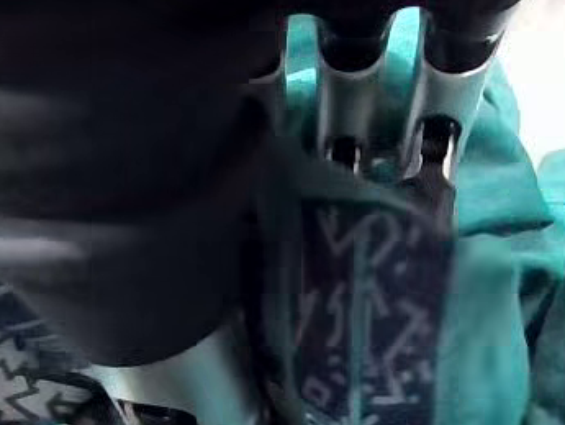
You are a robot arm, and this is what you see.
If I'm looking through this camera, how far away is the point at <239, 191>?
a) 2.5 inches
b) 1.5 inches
a) 2.5 inches
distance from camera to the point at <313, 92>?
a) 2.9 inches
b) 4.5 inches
b) 4.5 inches
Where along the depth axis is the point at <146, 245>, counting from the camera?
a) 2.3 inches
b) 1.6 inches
a) 2.3 inches
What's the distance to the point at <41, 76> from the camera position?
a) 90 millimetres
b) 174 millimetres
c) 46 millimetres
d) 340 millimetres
c) 46 millimetres
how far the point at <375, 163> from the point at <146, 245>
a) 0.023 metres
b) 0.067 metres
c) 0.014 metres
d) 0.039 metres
b) 0.067 metres
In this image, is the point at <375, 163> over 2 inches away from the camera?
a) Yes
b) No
a) Yes
